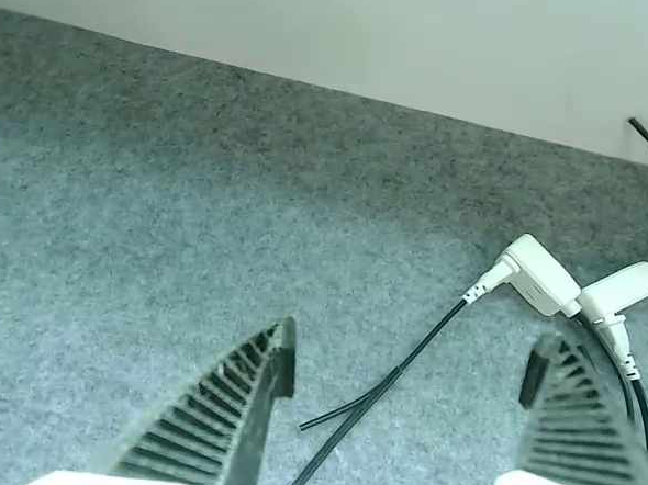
Please report the distance between the lens and the white plug at (617, 292). Answer in a sentence. -> Measured from the camera, the white plug at (617, 292) is 30.1 centimeters away.
Please report the distance between the lens and the white socket block at (537, 273). Answer in a sentence. -> Measured from the camera, the white socket block at (537, 273) is 30.4 centimeters away.
Please report the distance between the lens and the spot at pixel (226, 322). Answer in a sentence. -> Measured from the camera, the spot at pixel (226, 322) is 32.5 centimeters away.
Please report the distance between the lens and the spot at pixel (2, 114). Answer in a sentence. -> Measured from the camera, the spot at pixel (2, 114) is 39.4 centimeters away.
Please report the distance between the lens and the spot at pixel (93, 235). Answer in a sentence. -> Measured from the camera, the spot at pixel (93, 235) is 35.1 centimeters away.
Please report the distance between the lens and the spot at pixel (645, 12). Answer in a sentence. -> Measured from the camera, the spot at pixel (645, 12) is 27.4 centimeters away.
Using depth, how far is the white plug at (617, 292) from the spot at pixel (93, 235)? Answer in a sentence. -> The actual distance between the white plug at (617, 292) and the spot at pixel (93, 235) is close to 34.6 centimeters.
depth of the spot at pixel (569, 75)
Answer in a sentence. -> From the lens, the spot at pixel (569, 75) is about 32.3 centimeters away.
